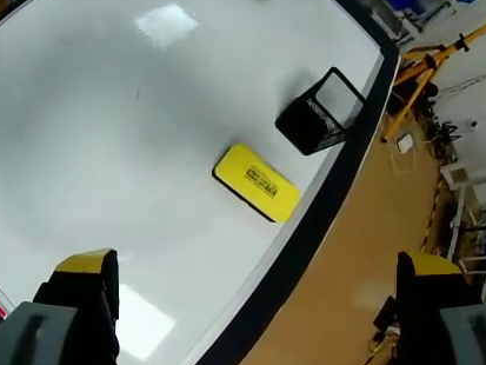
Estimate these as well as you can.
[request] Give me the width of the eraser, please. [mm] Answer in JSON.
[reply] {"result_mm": 54}
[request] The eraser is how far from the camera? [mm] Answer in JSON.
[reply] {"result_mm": 298}
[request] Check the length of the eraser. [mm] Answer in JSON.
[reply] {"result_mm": 112}
